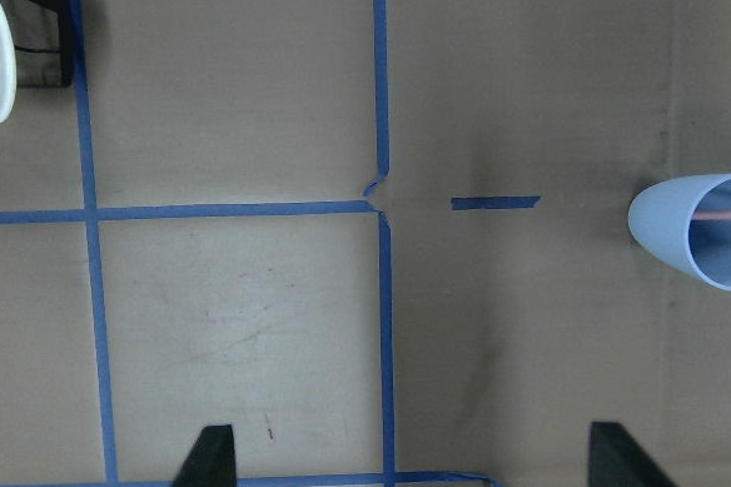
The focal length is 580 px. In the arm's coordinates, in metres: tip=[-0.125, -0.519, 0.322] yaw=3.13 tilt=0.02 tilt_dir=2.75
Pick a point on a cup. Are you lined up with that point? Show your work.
Cup: at (719, 251)
Going straight down, the gripper lands at: (377, 246)
Offset right in the picture ≈ 0.261 m
Offset up in the picture ≈ -0.001 m
Picture right, in the arm's axes = (cos(yaw), sin(yaw)) = (cos(3.13), sin(3.13)) = (-1.000, 0.012)
Picture up, in the arm's axes = (-sin(yaw), cos(yaw)) = (-0.012, -1.000)
Move = offset right · picture right + offset up · picture up = 0.261 · (-1.000, 0.012) + (-0.001) · (-0.012, -1.000) = (-0.261, 0.004) m
New position = tip + move = (-0.125, -0.519) + (-0.261, 0.004) = (-0.386, -0.515) m
Length of the move = √((-0.261)² + 0.004²) = 0.261 m
Lined up (within 0.02 m)? 0.261 ≥ 0.02, so no
